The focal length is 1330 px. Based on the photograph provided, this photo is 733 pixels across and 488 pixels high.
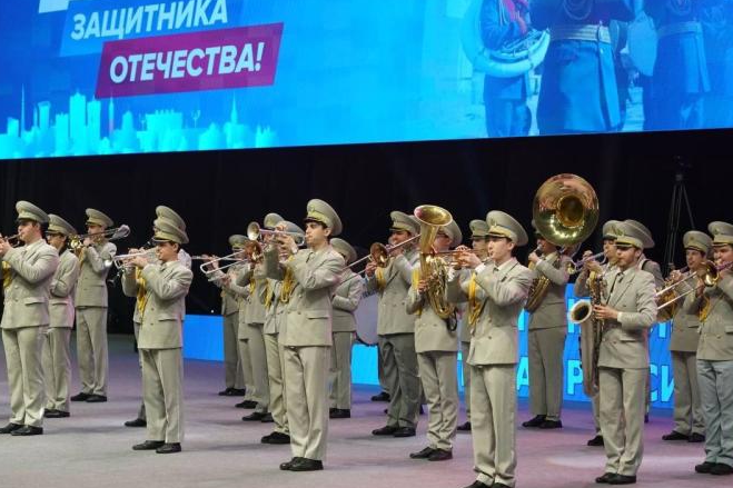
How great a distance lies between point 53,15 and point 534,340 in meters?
8.14

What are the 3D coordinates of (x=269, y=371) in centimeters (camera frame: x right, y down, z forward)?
(-74, 97, 1012)

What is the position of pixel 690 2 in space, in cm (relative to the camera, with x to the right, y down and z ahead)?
(270, -201, 1116)

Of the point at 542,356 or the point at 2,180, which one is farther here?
the point at 2,180

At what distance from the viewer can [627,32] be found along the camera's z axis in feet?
37.6

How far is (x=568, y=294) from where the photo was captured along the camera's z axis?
12.4 meters

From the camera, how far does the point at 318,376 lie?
822 cm

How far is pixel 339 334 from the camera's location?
11.4 metres

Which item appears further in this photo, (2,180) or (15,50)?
(2,180)

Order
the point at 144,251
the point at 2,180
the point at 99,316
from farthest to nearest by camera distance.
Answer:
the point at 2,180, the point at 99,316, the point at 144,251

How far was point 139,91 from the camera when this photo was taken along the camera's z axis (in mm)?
15196

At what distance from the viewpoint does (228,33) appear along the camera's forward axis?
1453 centimetres

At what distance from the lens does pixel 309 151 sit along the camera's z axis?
1624 centimetres

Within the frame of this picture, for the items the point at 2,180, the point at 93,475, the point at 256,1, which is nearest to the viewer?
the point at 93,475

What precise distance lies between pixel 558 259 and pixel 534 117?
1994 millimetres

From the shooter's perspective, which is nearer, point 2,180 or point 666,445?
point 666,445

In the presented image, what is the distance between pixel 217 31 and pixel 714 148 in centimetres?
551

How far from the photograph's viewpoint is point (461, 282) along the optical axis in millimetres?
8100

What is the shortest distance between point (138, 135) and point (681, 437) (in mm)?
7715

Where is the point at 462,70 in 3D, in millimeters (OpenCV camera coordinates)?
(900, -1633, 12565)

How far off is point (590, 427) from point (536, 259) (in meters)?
1.74

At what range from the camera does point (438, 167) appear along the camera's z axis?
14901mm

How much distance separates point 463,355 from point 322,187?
638 centimetres
